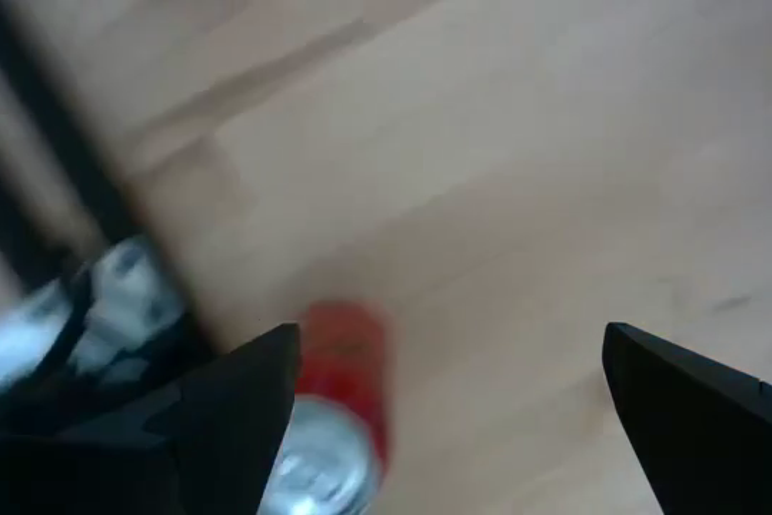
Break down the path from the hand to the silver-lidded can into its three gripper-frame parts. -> Left: 39 millimeters, down: 81 millimeters and forward: 42 millimeters.
